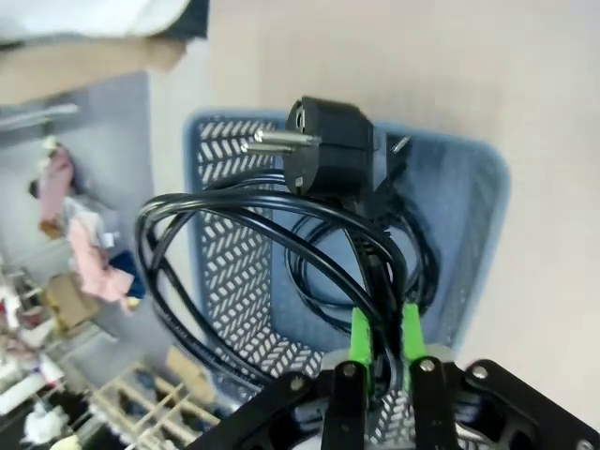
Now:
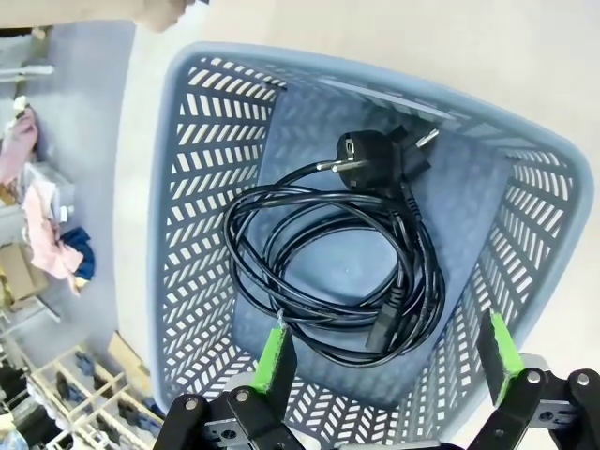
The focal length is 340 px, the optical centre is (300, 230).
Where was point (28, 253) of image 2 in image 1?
[78, 281]
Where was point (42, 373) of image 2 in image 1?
[104, 392]
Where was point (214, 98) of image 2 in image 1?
[223, 142]
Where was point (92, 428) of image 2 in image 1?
[157, 439]
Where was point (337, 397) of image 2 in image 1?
hidden
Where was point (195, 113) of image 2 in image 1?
[210, 156]
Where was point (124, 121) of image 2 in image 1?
[155, 145]
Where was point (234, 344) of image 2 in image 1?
[274, 332]
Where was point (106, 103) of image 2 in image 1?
[135, 131]
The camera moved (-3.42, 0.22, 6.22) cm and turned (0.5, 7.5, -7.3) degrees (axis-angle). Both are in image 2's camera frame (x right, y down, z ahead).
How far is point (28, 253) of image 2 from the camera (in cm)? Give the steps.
In image 1: (78, 281)
Lens distortion: too large to triangulate
Depth ≈ 218.7 cm
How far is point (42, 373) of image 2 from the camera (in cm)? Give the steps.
In image 1: (104, 392)
Lens distortion: too large to triangulate
Depth ≈ 198.8 cm
